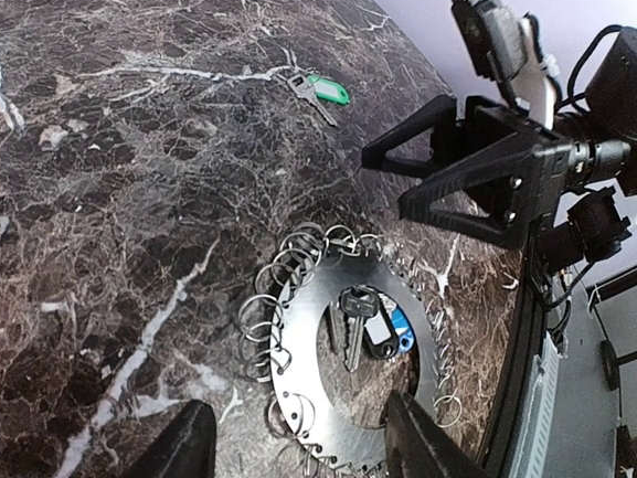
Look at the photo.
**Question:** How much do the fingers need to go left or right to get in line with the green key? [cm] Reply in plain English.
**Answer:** 2.8 centimeters to the right, approximately.

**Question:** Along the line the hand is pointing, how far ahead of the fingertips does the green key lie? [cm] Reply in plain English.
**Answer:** 27.1 centimeters more.

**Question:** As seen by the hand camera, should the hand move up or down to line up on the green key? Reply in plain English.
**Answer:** Looks like up.

